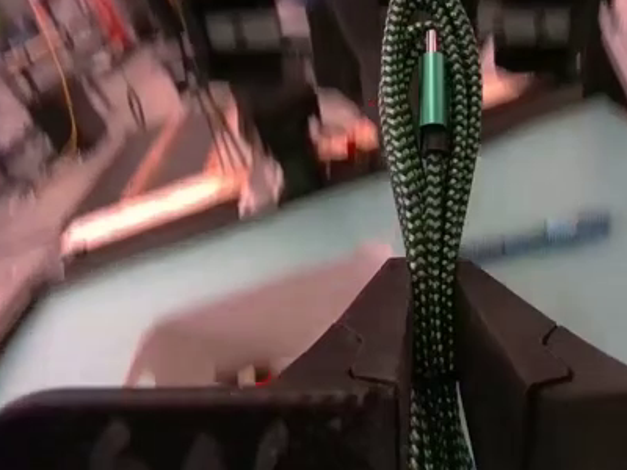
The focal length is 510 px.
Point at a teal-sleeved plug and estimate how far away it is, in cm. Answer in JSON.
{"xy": [434, 138], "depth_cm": 10.7}
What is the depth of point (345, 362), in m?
0.063
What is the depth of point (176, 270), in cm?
64.0
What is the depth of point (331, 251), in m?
0.584
